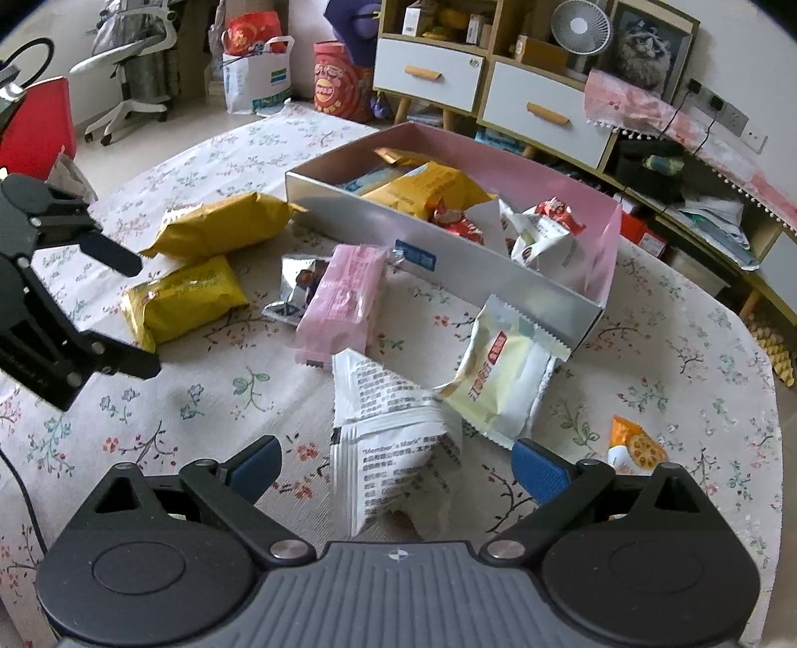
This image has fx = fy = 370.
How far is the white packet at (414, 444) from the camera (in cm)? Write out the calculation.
True size ≈ 4.8 cm
Endpoints: (332, 443), (461, 446)
Size in the image = sqrt((461 - 332)^2 + (446 - 443)^2) = 129 px
Distance = focal length * true size / size in the image = 370 * 4.8 / 129 = 13.8 cm
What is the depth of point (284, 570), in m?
0.049
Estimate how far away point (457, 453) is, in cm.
13.3
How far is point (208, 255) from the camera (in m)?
0.226
